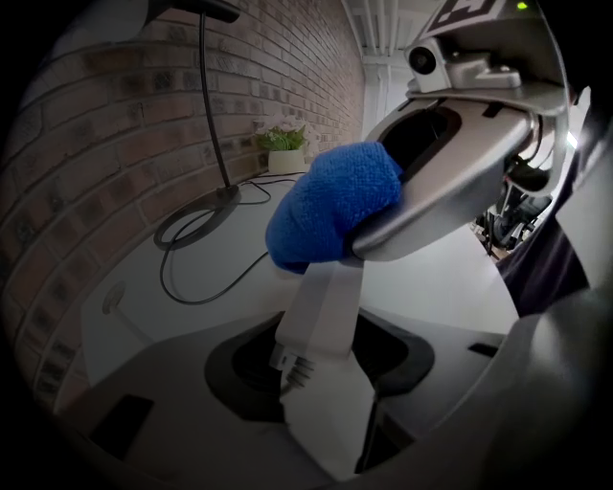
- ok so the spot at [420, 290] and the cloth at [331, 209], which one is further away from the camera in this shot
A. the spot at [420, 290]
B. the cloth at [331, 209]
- A. the spot at [420, 290]
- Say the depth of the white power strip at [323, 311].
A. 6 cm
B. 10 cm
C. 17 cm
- A. 6 cm
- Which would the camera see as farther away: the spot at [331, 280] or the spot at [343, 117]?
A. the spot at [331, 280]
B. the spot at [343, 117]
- B. the spot at [343, 117]
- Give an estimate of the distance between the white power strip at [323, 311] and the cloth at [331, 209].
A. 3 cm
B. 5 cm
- B. 5 cm
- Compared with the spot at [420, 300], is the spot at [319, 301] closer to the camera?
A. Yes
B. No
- A. Yes
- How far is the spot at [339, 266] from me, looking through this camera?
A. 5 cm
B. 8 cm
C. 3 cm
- B. 8 cm
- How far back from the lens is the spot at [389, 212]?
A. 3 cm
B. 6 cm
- B. 6 cm
